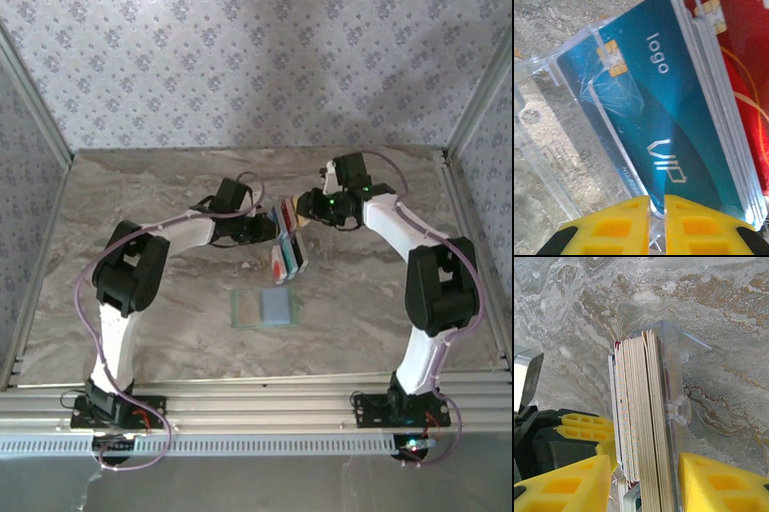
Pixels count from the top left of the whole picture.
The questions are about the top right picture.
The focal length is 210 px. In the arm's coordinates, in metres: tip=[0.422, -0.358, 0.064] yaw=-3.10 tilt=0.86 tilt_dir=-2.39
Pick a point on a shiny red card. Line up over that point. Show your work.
Shiny red card: at (768, 79)
Where the gripper would land: (609, 189)
Gap right in the picture ≈ 0.011 m
Gap up in the picture ≈ 0.050 m
Picture right, in the arm's axes = (cos(yaw), sin(yaw)) = (cos(-3.10), sin(-3.10)) = (-0.999, -0.042)
Picture up, in the arm's axes = (-sin(yaw), cos(yaw)) = (0.042, -0.999)
Move = gap right * picture right + gap up * picture up = 0.011 * (-0.999, -0.042) + 0.050 * (0.042, -0.999) = (-0.009, -0.050) m
New position = tip + move = (0.422, -0.358) + (-0.009, -0.050) = (0.413, -0.408) m
Length of the move = sqrt((-0.009)^2 + (-0.050)^2) = 0.051 m
Lined up before the move (within 0.02 m)? 0.051 >= 0.02, so no
